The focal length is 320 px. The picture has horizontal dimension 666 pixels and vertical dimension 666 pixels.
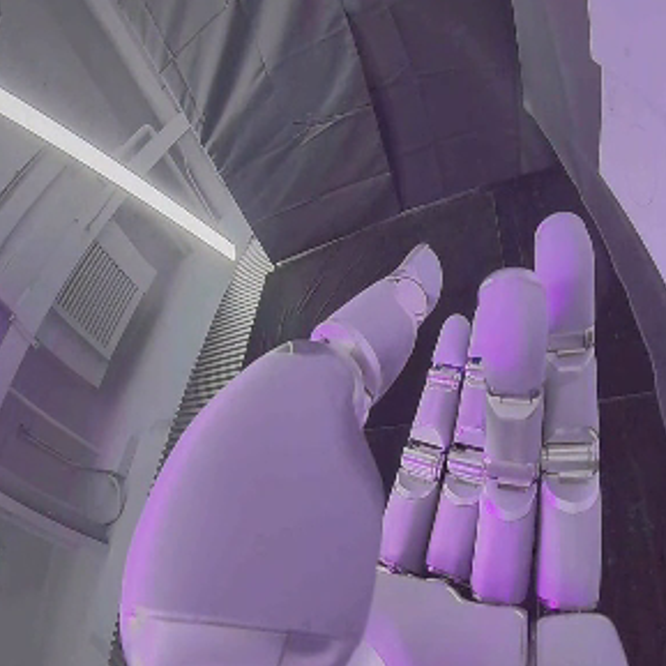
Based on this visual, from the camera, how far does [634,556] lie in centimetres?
33.4

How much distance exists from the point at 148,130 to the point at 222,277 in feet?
3.307

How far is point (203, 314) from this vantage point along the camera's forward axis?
184.3cm

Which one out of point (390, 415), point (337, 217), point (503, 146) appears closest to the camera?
point (390, 415)

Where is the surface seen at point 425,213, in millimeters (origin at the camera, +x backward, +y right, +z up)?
(-1208, 362, 395)

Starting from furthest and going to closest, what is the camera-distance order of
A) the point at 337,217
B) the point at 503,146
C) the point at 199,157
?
1. the point at 199,157
2. the point at 337,217
3. the point at 503,146

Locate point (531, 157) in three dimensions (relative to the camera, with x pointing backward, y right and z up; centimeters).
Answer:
(-101.0, 74.5, 57.6)

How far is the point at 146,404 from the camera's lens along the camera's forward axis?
150.2cm

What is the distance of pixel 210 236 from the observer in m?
1.790

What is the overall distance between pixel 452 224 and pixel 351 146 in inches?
17.70

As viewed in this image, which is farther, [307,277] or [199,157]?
[199,157]

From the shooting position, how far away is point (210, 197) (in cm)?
233.0

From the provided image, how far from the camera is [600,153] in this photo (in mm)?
267

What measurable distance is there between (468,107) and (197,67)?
980 millimetres

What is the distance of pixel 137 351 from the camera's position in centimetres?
160.2

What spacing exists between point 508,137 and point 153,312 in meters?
1.951

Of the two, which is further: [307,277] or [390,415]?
[307,277]

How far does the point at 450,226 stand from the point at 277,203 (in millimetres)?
722

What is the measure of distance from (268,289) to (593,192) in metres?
1.318

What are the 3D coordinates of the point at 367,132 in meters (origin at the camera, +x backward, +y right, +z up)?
(-1.101, 0.117, 0.606)

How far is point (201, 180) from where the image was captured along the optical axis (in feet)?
7.297

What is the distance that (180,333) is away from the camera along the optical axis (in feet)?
5.898
